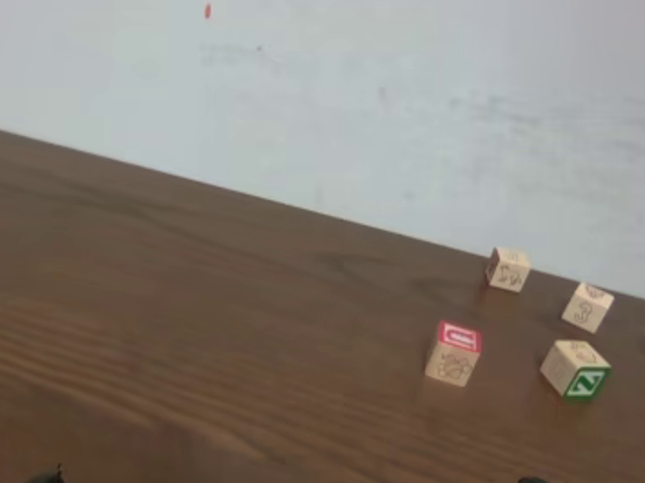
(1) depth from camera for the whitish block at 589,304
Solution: It's roughly 50.8 centimetres from the lens.
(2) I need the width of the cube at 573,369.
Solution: Close to 4.4 centimetres.
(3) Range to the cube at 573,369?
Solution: Its depth is about 42.0 centimetres.
